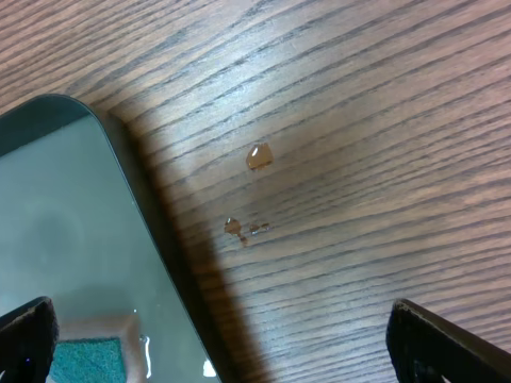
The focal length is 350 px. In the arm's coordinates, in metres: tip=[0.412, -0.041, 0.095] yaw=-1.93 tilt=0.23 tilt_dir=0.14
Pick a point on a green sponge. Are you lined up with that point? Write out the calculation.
Green sponge: pixel (87, 357)
Spot straight below the gripper: (241, 212)
Offset right in the picture ≈ -0.083 m
Offset up in the picture ≈ -0.080 m
Picture right, in the arm's axes = (cos(yaw), sin(yaw)) = (cos(-1.93), sin(-1.93)) = (-0.352, -0.936)
Picture up, in the arm's axes = (-sin(yaw), cos(yaw)) = (0.936, -0.352)
Move = offset right · picture right + offset up · picture up = -0.083 · (-0.352, -0.936) + (-0.080) · (0.936, -0.352) = (-0.046, 0.106) m
Goal = tip + move = (0.412, -0.041) + (-0.046, 0.106) = (0.366, 0.065) m
Length of the move = √((-0.046)² + 0.106²) = 0.116 m
Lined up (within 0.02 m)? 0.116 ≥ 0.02, so no
